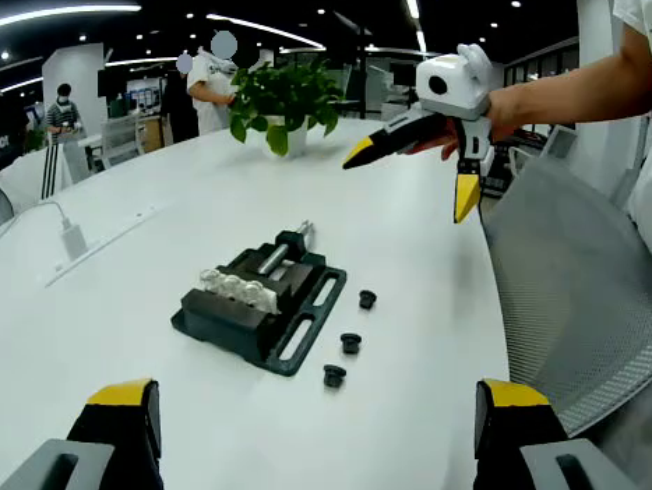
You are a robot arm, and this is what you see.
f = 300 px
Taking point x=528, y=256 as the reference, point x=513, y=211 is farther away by 78 mm.
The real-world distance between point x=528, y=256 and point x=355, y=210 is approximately 296 mm.
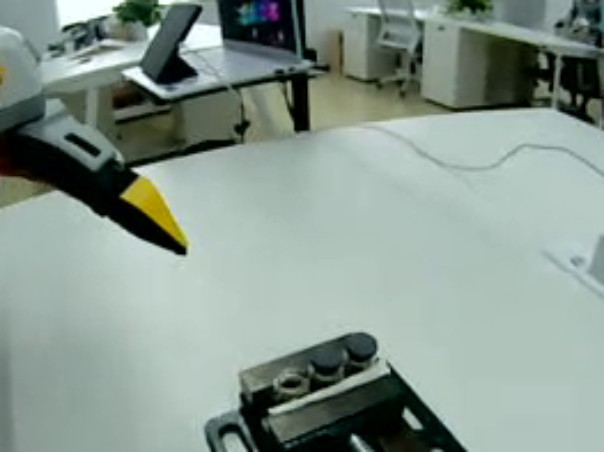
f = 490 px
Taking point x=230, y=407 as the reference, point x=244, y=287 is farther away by 119 mm.
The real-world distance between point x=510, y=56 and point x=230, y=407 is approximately 4151 mm.
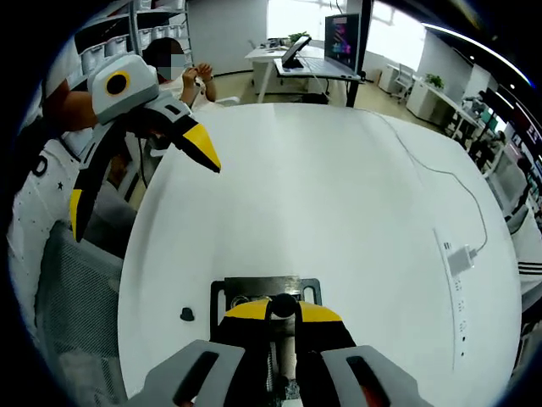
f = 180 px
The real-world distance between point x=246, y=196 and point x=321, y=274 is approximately 163 mm.
